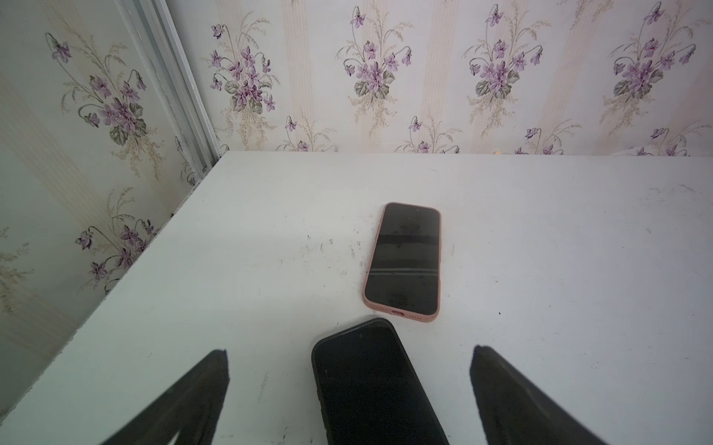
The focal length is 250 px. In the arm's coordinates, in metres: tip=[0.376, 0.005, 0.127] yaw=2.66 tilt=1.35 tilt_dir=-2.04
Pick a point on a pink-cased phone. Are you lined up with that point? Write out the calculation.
Pink-cased phone: pixel (377, 306)
Going straight down, the gripper lands at: (359, 439)
Offset right in the image ≈ 0.019 m
Offset up in the image ≈ 0.093 m
Image right, in the arm's axes = (cos(yaw), sin(yaw)) = (cos(2.66), sin(2.66)) = (-0.886, 0.463)
Image up, in the arm's axes = (-sin(yaw), cos(yaw)) = (-0.463, -0.886)
Move = offset right × image right + offset up × image up = 0.019 × (-0.886, 0.463) + 0.093 × (-0.463, -0.886) = (-0.060, -0.074) m
New position = tip + move = (0.376, 0.005) + (-0.060, -0.074) = (0.316, -0.069) m
Distance to move = √((-0.060)² + (-0.074)²) = 0.095 m
Lined up (within 0.02 m)? 0.095 ≥ 0.02, so no
